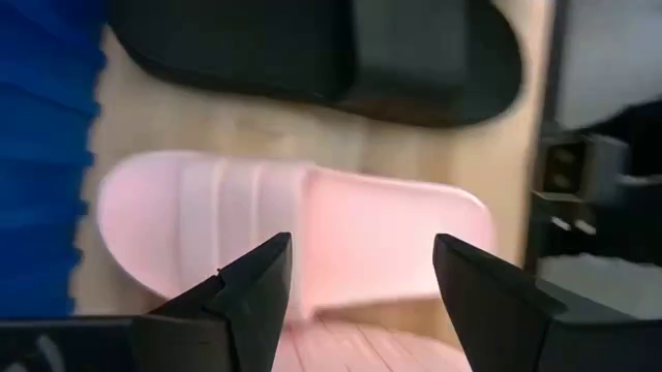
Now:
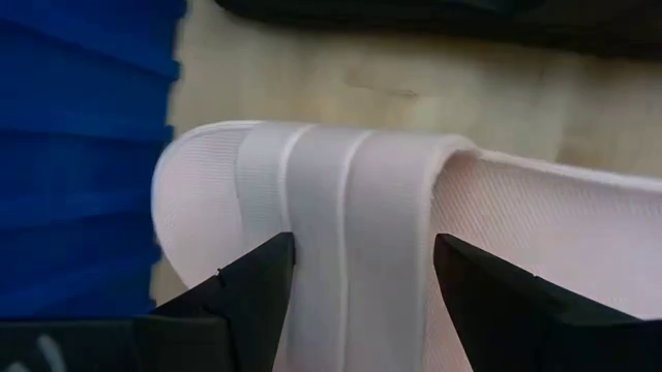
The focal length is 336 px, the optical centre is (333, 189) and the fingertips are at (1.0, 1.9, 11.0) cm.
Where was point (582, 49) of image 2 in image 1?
[367, 115]
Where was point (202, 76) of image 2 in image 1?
[121, 116]
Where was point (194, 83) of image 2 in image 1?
[114, 119]
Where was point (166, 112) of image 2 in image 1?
[86, 141]
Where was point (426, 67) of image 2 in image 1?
[286, 119]
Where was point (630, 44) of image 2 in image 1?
[384, 116]
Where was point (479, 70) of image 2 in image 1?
[315, 122]
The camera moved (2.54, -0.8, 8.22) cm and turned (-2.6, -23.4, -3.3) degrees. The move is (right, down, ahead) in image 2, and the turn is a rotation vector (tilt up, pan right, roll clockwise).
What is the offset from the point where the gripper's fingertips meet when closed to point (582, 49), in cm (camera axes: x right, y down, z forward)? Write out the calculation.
Same point in image 1: (367, 115)
Lens distortion: too large to triangulate
Depth: about 11.5 cm
Right of the camera = (x - centre x) * depth / focal length = (582 - 333) * 11.5 / 336 = 8.5 cm
Down from the camera = (y - centre y) * depth / focal length = (49 - 189) * 11.5 / 336 = -4.8 cm
From the fingertips = (right, down, depth) - fingertips = (8.5, -4.8, 11.5) - (1.0, 1.9, 11.0) = (7.5, -6.7, 0.5) cm
Between the fingers? no
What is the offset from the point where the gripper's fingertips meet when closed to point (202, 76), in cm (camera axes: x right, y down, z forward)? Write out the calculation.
Same point in image 1: (121, 116)
Lens distortion: small
Without the rotation = (121, 116) rotated by (2.6, 23.4, 3.3) degrees = (284, 105)
Disparity in x = 284 - 202 = 82 px
Pixels from centre = 284 - 333 = -49 px
Depth = (focal length * move right - pixels from centre * move ahead) / disparity = (336 * 2.54 - (-49) * 8.22) / 82 = (853.44 - (-402.78)) / 82 = 1256.22 / 82 = 15.3 cm
Right of the camera = (x - centre x) * depth / focal length = (202 - 333) * 15.3 / 336 = -6.0 cm
Down from the camera = (y - centre y) * depth / focal length = (76 - 189) * 15.3 / 336 = -5.1 cm
From the fingertips = (right, down, depth) - fingertips = (-6.0, -5.1, 15.3) - (1.0, 1.9, 11.0) = (-7.0, -7.0, 4.3) cm
Between the fingers? no
